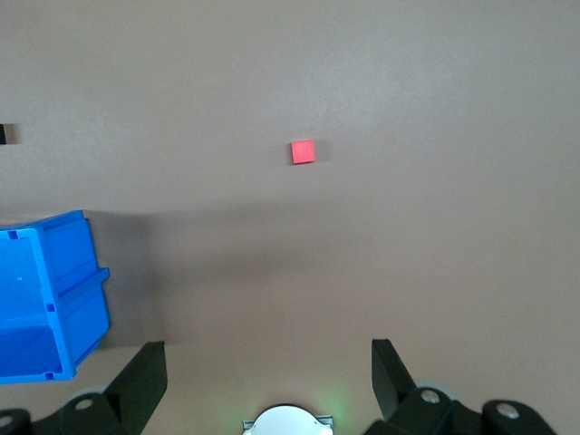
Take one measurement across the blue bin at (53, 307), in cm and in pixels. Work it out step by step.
Real size ~ 25.4 cm
Edges: (54, 217), (54, 379)
Size in the image = 379 - 217 = 162 px
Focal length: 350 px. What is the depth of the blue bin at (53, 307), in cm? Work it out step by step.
Distance from the camera = focal length * real size / size in the image = 350 * 25.4 / 162 = 54.9 cm
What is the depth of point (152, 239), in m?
0.647
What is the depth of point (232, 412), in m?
0.722
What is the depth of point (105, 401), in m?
0.107
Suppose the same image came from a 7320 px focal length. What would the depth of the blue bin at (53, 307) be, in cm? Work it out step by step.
Distance from the camera = focal length * real size / size in the image = 7320 * 25.4 / 162 = 1147.7 cm
